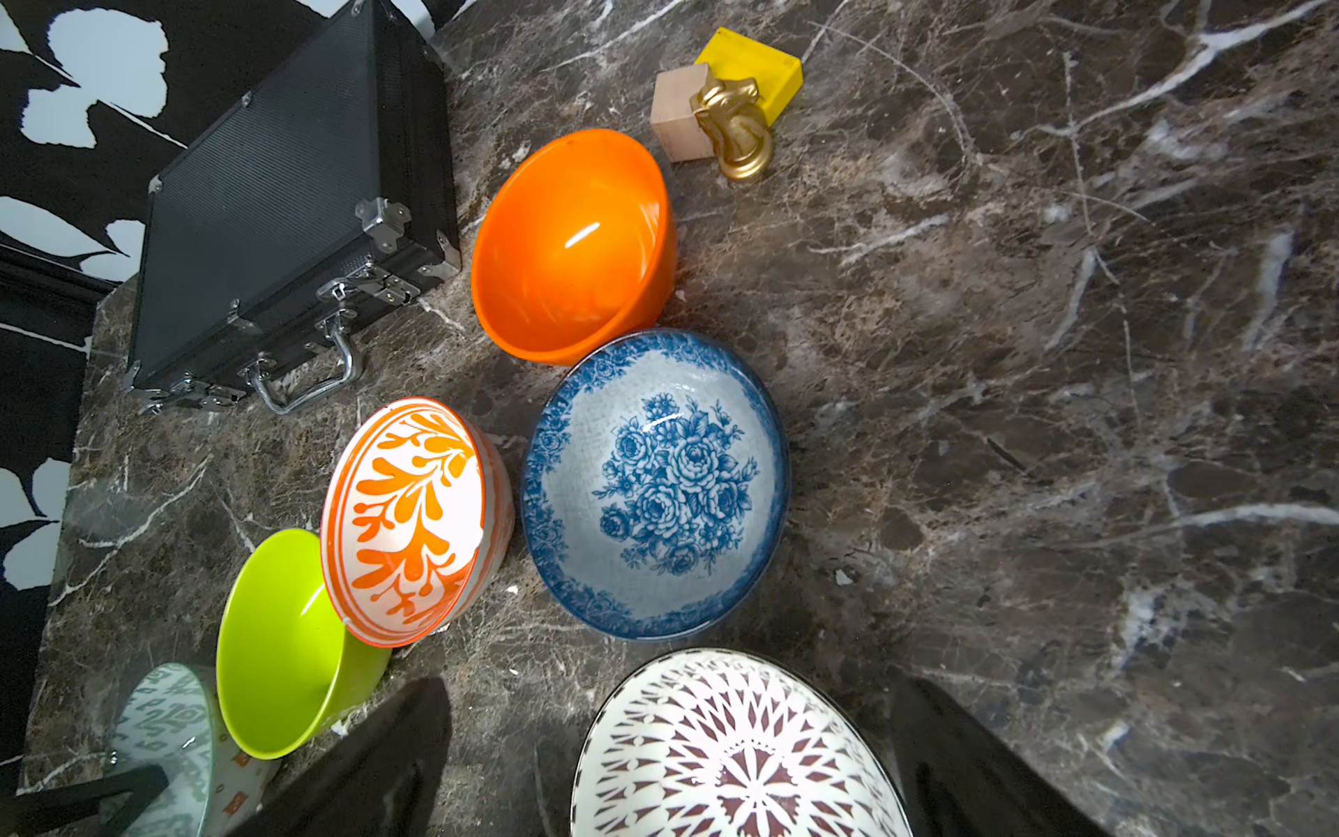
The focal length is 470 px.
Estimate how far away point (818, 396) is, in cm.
22.2
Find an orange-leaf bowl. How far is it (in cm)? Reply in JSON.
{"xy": [415, 517], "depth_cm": 27.9}
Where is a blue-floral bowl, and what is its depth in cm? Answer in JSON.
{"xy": [654, 480], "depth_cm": 23.7}
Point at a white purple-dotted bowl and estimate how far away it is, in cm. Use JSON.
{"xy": [731, 761], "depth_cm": 19.5}
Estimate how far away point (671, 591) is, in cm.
20.2
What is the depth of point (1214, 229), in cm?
17.6
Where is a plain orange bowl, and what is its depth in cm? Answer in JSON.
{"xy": [573, 241], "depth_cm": 26.4}
